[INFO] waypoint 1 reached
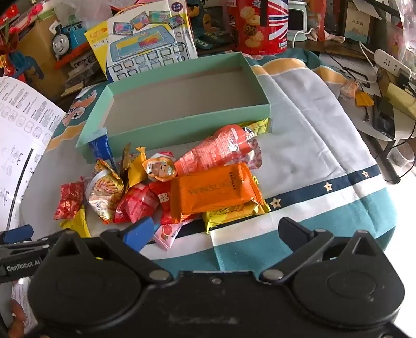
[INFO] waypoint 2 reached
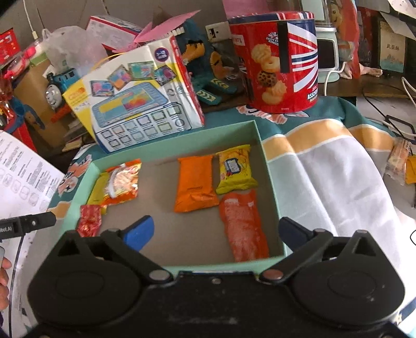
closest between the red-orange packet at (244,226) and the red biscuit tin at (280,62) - the red-orange packet
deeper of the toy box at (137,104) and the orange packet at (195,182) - the toy box
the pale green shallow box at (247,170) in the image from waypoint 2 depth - 30.0cm
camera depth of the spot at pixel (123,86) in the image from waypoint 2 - 35.8cm
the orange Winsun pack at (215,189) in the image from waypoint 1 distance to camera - 23.9cm
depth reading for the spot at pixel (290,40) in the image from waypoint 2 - 27.3cm
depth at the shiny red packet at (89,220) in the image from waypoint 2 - 31.7cm
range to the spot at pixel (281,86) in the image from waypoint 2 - 35.0cm
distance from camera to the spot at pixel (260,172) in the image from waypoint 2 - 30.4cm
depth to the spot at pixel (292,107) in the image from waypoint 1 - 36.3cm
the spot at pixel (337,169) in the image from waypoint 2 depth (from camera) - 27.7cm
